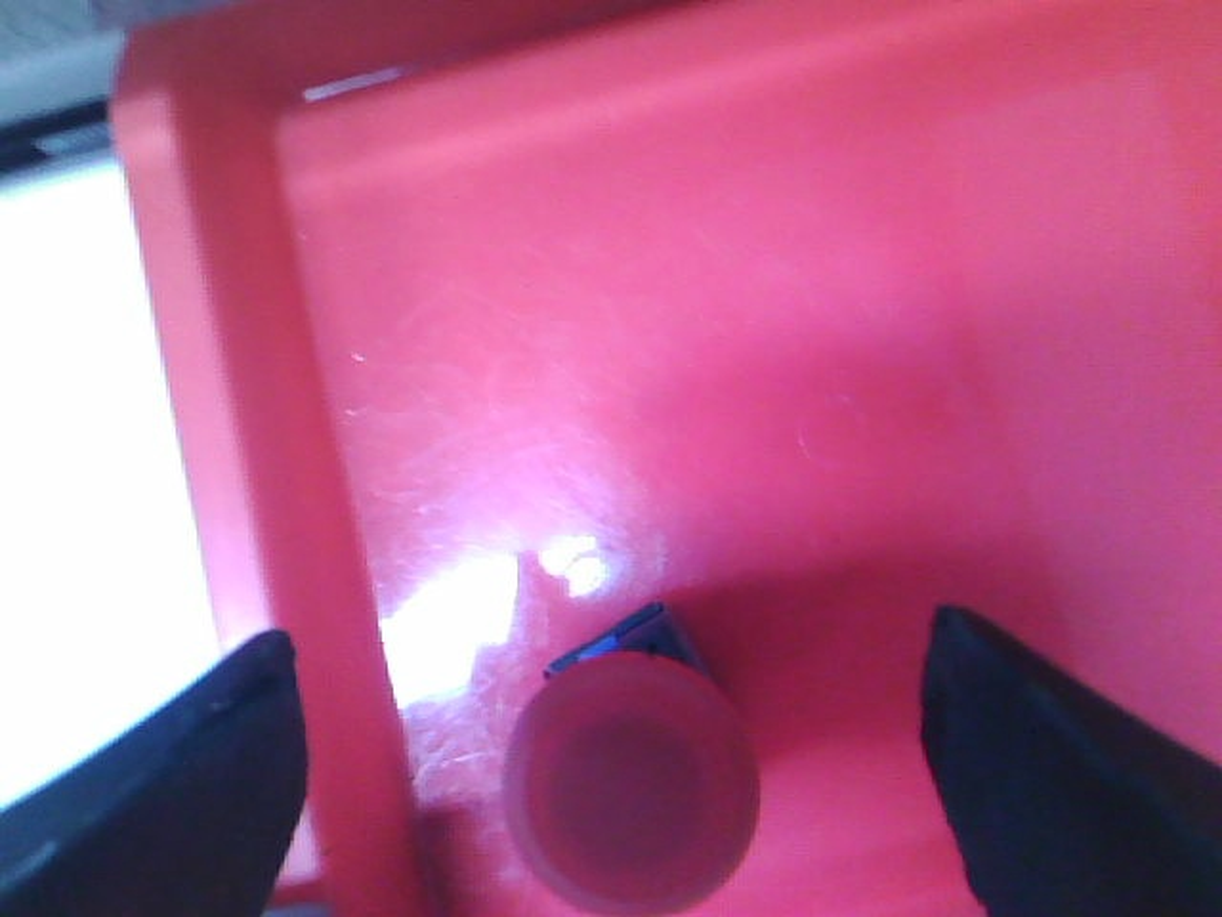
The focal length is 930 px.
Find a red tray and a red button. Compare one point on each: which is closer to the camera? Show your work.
Red tray: at (764, 346), depth ≈ 21.4 cm
Red button: at (632, 786), depth ≈ 13.5 cm
Compare the depths: 13.5 < 21.4
Closer: red button
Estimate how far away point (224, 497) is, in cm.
19.8
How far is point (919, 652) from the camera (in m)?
0.21
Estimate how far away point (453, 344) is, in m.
0.22
